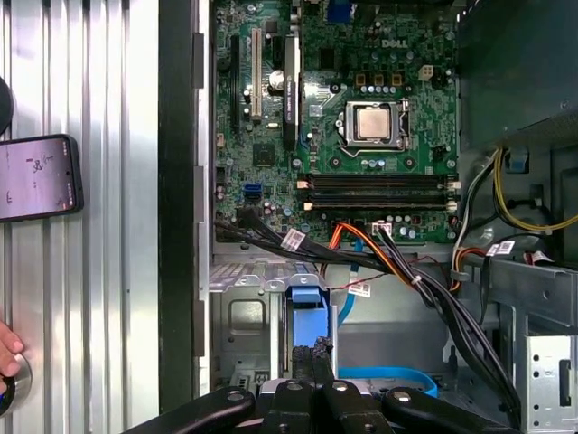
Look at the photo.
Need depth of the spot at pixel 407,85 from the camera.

The depth of the spot at pixel 407,85 is 35.9 centimeters.

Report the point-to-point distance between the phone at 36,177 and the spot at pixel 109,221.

The phone at 36,177 and the spot at pixel 109,221 are 8.0 centimeters apart.

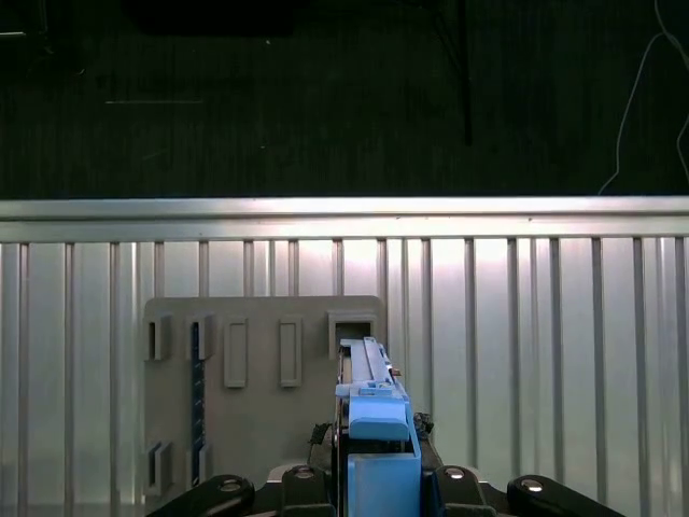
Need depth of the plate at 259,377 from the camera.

The depth of the plate at 259,377 is 36.8 centimeters.

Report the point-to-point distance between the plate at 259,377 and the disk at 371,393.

The plate at 259,377 and the disk at 371,393 are 23.8 centimeters apart.

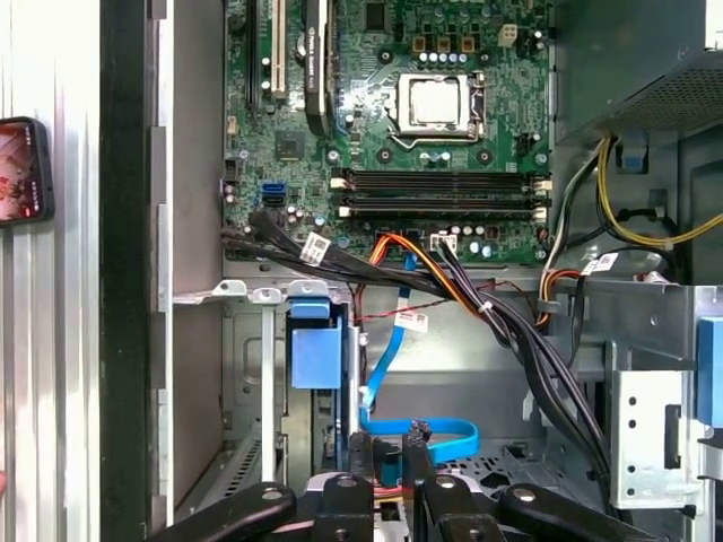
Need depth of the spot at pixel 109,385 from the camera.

The depth of the spot at pixel 109,385 is 17.6 centimeters.

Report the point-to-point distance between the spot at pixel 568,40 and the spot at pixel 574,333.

The spot at pixel 568,40 and the spot at pixel 574,333 are 21.7 centimeters apart.

